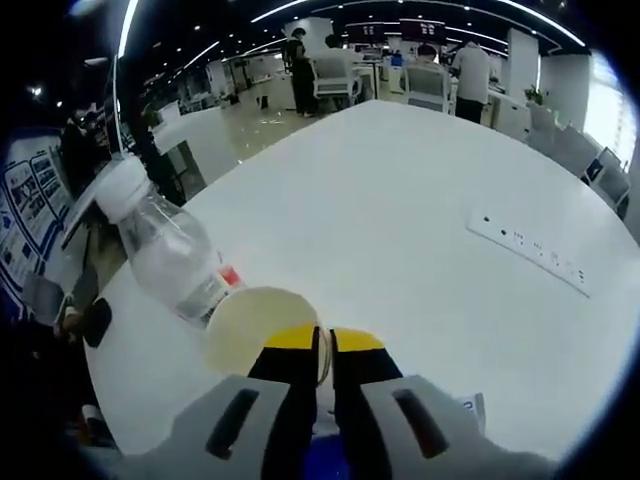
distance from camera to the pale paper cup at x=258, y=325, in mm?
121
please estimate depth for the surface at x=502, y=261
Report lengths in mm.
193
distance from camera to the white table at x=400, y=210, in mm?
273
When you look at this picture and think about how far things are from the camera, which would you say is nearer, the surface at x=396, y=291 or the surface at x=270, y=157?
surface at x=396, y=291
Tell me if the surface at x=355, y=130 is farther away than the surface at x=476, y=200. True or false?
true
